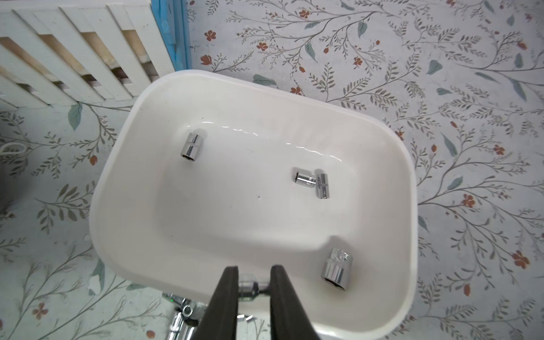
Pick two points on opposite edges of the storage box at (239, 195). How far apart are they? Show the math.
Actual size ≈ 25.6 cm
Edges: (107, 160), (417, 243)
Size in pixels = sqrt((417 - 107)^2 + (243 - 160)^2) = 321 px
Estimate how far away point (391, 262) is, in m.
0.168
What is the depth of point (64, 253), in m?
0.181
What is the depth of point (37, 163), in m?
0.201
